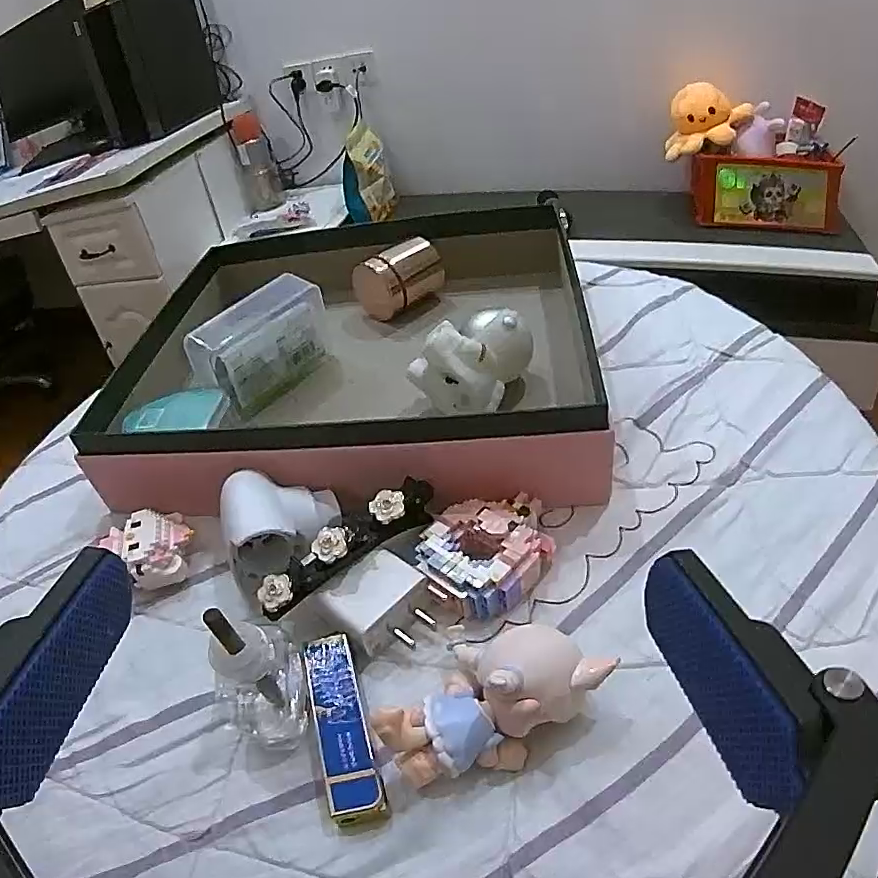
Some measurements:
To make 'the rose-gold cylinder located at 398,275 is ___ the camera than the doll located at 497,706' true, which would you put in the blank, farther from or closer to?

farther from

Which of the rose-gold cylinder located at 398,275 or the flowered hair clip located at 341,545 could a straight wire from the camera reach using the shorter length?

the flowered hair clip

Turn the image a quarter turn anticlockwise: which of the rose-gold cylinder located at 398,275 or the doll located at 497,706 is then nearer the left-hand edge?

the rose-gold cylinder

